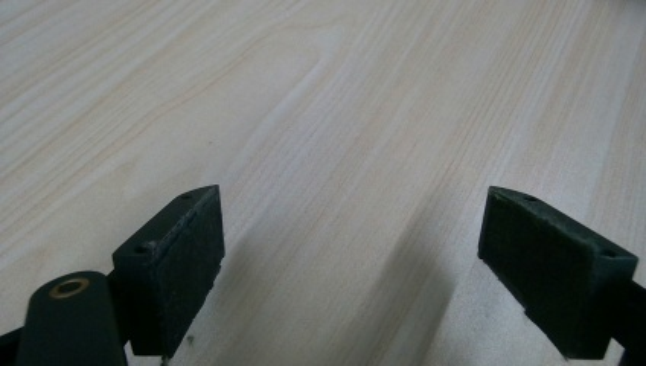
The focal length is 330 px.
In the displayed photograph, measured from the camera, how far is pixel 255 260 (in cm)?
11.2

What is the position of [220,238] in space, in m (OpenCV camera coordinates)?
(-0.031, 0.017, 0.099)

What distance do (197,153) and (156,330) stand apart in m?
0.07

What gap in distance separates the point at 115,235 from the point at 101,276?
0.06m

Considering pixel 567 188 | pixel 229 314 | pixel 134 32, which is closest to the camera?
pixel 229 314

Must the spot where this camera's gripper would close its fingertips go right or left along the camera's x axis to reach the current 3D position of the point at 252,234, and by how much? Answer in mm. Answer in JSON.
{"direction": "left", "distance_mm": 34}

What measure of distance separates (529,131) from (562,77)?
0.04m

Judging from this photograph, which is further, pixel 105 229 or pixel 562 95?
pixel 562 95

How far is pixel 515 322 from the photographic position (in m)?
0.11

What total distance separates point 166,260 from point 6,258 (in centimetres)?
8.4

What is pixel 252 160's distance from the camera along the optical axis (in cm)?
12.6

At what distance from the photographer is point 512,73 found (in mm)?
151

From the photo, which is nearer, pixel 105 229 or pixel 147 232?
pixel 147 232

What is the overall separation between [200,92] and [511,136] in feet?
0.43

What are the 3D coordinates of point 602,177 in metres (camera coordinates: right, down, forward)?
(0.112, -0.002, 0.131)

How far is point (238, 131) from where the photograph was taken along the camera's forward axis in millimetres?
131

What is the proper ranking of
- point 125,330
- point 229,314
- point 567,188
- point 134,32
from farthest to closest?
point 134,32 → point 567,188 → point 229,314 → point 125,330

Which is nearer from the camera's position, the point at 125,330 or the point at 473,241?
the point at 125,330

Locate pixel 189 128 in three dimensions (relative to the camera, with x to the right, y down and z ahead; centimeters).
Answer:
(-5.3, -2.2, 13.1)

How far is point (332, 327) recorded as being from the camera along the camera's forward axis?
0.344ft

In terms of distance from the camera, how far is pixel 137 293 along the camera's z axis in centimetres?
6.3

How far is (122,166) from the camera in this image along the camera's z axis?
4.83 inches

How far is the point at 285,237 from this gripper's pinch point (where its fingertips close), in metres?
0.03

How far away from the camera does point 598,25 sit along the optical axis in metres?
0.17

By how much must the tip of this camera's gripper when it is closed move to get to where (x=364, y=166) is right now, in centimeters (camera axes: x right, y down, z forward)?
(0.6, -1.4, 1.4)

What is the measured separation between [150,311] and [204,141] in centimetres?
7.7

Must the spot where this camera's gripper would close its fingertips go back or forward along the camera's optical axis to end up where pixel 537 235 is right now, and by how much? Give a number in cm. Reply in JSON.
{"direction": "back", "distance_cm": 3.9}
